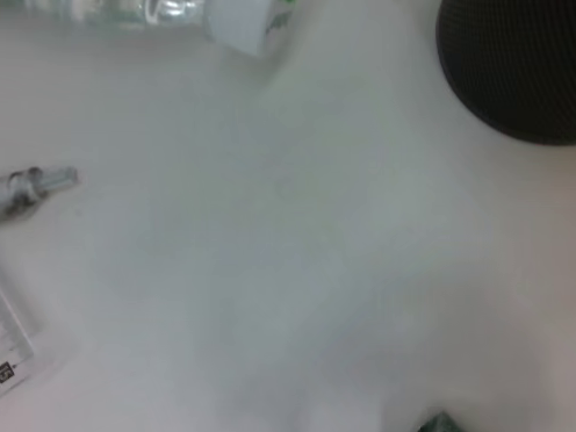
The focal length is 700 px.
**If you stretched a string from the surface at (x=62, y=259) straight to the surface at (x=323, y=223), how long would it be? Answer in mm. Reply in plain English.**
Straight line: 89 millimeters.

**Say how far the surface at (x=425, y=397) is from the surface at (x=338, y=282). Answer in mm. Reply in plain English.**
Around 45 millimeters.

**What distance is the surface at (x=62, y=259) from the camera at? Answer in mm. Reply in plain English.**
240 millimeters from the camera.

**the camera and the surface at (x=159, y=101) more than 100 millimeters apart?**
yes

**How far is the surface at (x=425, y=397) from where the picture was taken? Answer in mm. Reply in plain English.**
224 millimeters from the camera.

